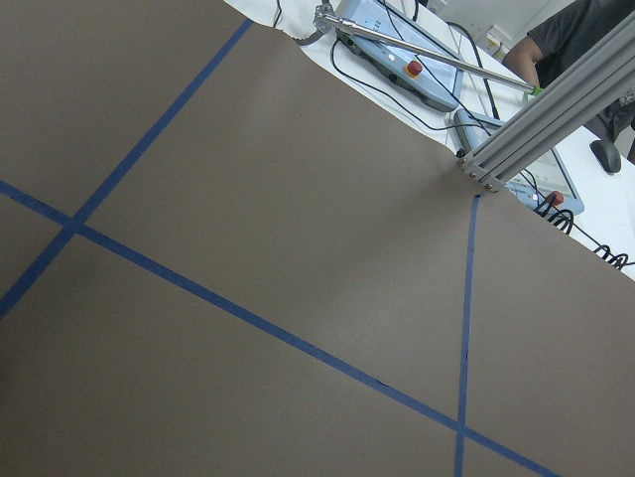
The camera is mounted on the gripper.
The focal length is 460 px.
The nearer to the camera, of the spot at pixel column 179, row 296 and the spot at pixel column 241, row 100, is the spot at pixel column 179, row 296.
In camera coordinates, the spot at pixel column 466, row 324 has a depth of fifty-three centimetres.
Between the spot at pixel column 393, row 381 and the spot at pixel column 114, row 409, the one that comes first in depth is the spot at pixel column 114, row 409.
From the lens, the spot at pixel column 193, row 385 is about thirty-five centimetres away.
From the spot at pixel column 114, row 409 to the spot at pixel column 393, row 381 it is twenty-five centimetres.
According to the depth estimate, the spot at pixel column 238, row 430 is thirty-five centimetres from the camera.
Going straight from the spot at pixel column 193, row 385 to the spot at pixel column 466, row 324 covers thirty-two centimetres.
